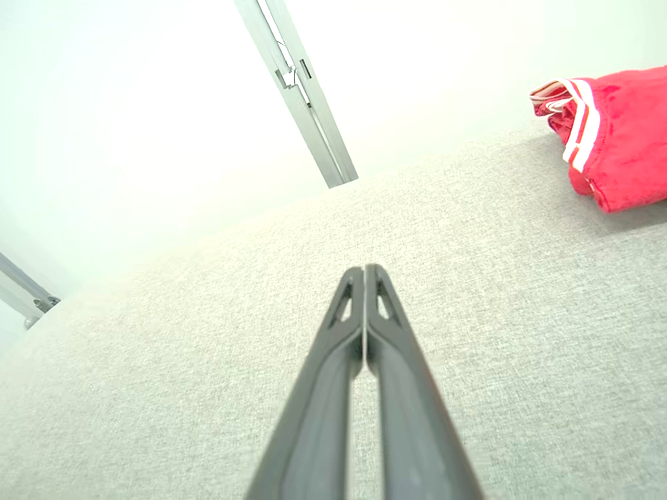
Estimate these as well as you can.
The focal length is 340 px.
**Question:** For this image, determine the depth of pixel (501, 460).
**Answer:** approx. 155 mm

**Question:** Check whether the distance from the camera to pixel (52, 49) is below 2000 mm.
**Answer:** yes

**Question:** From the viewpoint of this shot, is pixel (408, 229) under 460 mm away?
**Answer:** yes

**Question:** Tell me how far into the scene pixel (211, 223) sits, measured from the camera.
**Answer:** approx. 884 mm

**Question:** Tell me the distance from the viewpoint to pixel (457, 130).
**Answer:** approx. 690 mm

